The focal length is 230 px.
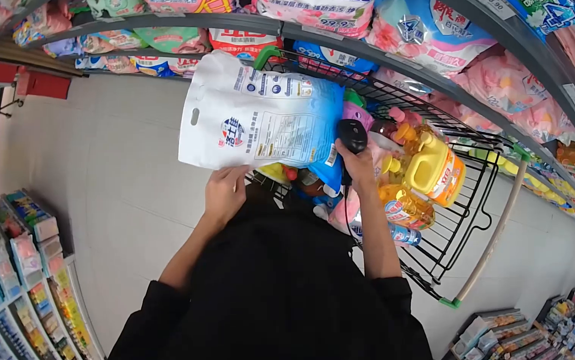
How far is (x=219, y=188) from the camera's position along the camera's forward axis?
43.1 centimetres

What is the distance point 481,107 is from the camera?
526 millimetres

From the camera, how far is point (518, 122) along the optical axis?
0.443m

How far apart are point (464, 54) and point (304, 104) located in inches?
15.96

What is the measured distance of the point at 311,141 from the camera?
0.508m

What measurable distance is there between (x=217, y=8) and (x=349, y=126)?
0.417 m

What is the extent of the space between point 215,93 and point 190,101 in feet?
0.192

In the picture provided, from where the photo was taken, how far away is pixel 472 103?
1.770 ft

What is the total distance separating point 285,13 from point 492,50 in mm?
476

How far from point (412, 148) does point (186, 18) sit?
29.14 inches

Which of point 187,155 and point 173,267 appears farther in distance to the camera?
point 187,155

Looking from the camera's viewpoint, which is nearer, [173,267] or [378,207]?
[173,267]

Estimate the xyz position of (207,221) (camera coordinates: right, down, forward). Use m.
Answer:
(-0.156, 0.079, 0.433)

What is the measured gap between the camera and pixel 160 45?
0.690 meters

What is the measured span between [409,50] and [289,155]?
35.7 centimetres

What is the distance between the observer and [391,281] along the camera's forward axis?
0.370 m

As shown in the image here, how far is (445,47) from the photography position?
34.6 cm

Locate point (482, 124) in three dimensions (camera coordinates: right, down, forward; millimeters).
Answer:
(720, -208, 625)

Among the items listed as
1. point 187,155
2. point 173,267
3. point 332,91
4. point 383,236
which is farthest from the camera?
point 332,91

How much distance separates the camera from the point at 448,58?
370 millimetres

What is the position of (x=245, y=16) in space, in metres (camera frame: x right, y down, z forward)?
(-0.112, -0.408, 0.475)

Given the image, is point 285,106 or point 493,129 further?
point 493,129

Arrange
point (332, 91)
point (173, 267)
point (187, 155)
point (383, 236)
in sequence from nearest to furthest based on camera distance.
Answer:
point (173, 267), point (383, 236), point (187, 155), point (332, 91)
